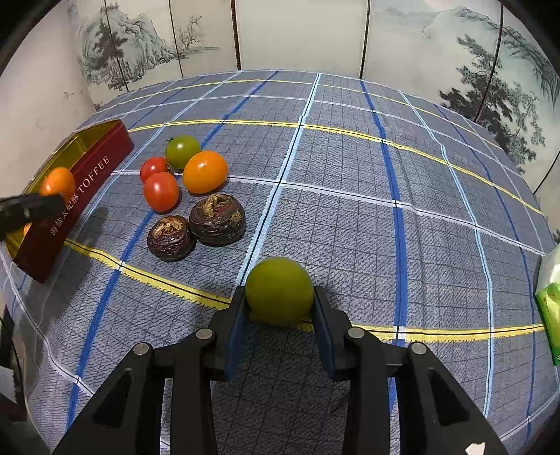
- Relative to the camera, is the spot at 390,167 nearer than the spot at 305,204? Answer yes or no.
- No.
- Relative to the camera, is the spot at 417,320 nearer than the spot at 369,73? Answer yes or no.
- Yes.
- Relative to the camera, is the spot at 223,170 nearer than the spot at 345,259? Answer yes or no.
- No.
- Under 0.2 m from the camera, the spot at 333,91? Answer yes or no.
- No.
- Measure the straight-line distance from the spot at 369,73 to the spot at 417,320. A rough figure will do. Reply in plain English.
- ~0.87 m
